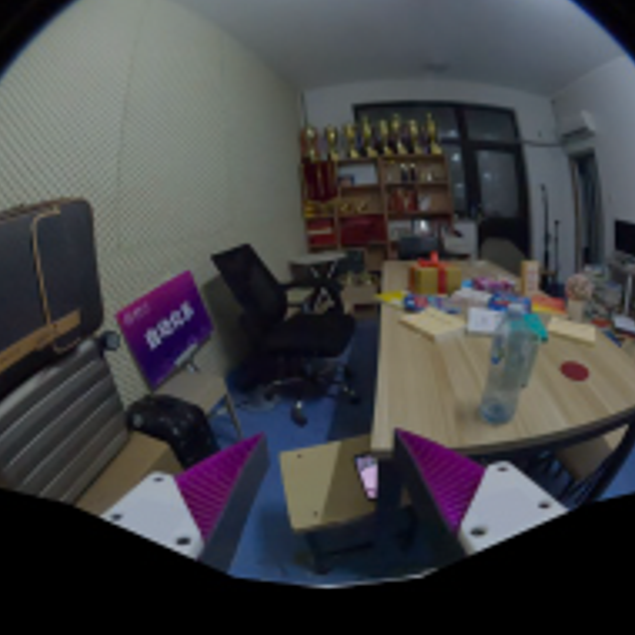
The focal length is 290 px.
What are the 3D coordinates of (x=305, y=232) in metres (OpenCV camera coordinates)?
(-0.154, -1.081, 3.599)

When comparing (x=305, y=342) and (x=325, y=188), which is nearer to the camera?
(x=305, y=342)

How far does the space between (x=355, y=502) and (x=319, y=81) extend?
4152 millimetres

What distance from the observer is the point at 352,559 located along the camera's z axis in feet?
2.68

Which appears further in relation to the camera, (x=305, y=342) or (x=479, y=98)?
(x=479, y=98)

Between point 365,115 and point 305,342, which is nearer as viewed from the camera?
point 305,342

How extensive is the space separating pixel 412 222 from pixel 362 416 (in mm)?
2538

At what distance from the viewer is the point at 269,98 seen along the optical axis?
2324 millimetres

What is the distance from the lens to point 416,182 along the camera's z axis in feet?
9.97

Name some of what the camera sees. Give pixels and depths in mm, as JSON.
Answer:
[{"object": "blue cap", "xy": [516, 309], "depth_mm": 402}, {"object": "small light-brown wooden stool-like block", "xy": [329, 502], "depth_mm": 665}, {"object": "long light wooden tabletop", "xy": [439, 379], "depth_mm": 603}]

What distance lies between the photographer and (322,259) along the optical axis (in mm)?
3040

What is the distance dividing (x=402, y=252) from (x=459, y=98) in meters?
2.49

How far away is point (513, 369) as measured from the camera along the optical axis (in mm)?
388

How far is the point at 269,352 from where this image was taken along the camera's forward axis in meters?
1.63

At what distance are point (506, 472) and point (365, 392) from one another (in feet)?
6.17

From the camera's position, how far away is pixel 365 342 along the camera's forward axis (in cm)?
259.2

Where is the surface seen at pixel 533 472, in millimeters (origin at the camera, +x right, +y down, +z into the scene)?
(1037, 753, 954)

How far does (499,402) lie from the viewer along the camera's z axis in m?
0.42
